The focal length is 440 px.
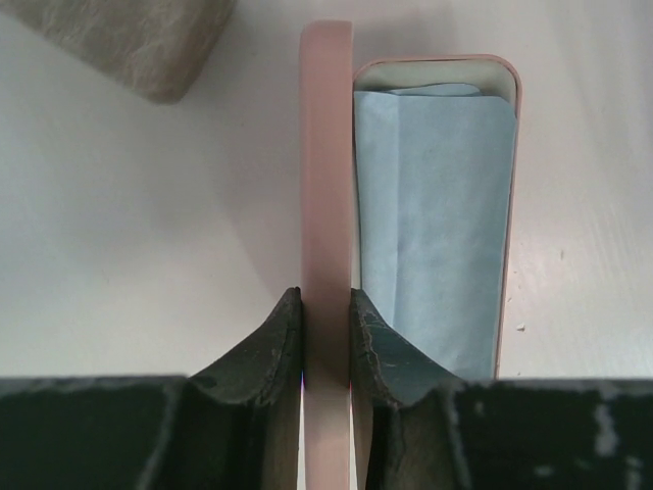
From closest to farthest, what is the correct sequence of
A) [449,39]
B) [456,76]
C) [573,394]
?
[573,394], [456,76], [449,39]

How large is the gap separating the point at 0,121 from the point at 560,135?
0.27m

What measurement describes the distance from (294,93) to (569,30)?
138 mm

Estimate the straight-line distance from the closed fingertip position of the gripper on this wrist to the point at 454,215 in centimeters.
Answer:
7.5

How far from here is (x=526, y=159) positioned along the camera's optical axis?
224 millimetres

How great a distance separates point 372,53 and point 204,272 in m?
0.14

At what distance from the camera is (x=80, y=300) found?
0.23 m

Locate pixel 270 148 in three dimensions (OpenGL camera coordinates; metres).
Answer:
(-0.027, 0.047, -0.217)

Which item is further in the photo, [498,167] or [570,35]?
[570,35]

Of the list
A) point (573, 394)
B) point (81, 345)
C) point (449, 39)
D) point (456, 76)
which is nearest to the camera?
point (573, 394)

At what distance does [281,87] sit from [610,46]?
0.538 ft

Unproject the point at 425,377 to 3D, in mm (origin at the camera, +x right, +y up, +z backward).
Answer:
(17, -23, -76)

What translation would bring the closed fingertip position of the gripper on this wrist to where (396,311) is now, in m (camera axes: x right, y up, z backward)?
(0.032, -0.012, -0.050)

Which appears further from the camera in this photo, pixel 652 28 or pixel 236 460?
pixel 652 28

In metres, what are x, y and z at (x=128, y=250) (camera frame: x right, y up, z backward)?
(-0.101, -0.003, -0.224)

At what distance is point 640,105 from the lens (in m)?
0.22

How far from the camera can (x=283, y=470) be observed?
0.239 ft

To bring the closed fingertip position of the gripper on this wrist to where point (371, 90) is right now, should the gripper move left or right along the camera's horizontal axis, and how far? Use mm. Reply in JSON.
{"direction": "right", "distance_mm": 19}

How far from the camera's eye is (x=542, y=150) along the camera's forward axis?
0.733ft

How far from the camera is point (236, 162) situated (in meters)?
0.22

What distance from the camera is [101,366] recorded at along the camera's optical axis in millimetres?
236

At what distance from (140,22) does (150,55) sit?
1.2 centimetres

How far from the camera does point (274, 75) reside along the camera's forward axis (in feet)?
0.69

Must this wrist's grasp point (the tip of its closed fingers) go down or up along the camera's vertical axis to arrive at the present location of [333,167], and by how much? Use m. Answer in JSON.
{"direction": "up", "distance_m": 0.040}

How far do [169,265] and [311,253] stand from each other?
0.12 meters

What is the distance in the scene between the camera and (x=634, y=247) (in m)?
0.24

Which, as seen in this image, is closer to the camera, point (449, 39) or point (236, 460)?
point (236, 460)
